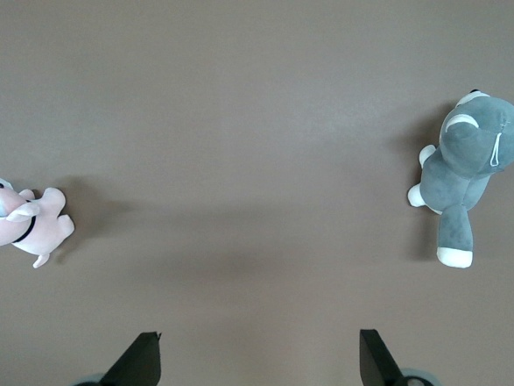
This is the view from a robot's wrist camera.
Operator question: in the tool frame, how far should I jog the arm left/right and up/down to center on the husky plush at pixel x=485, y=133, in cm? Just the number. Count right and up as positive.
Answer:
[+29.0, +13.1]
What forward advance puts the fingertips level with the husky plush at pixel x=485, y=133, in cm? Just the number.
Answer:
30.8
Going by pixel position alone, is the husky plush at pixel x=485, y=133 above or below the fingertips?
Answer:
above
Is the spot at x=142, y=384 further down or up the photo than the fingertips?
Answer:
down
